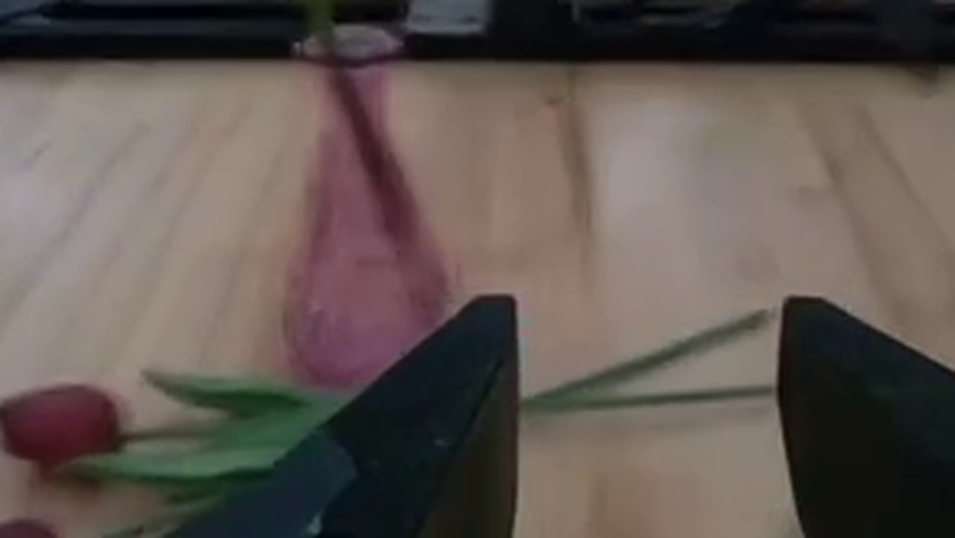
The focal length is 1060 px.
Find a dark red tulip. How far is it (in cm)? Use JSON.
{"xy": [57, 422], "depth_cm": 36.9}
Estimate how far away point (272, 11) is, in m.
0.74
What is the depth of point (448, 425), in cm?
7.5
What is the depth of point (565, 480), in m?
0.39
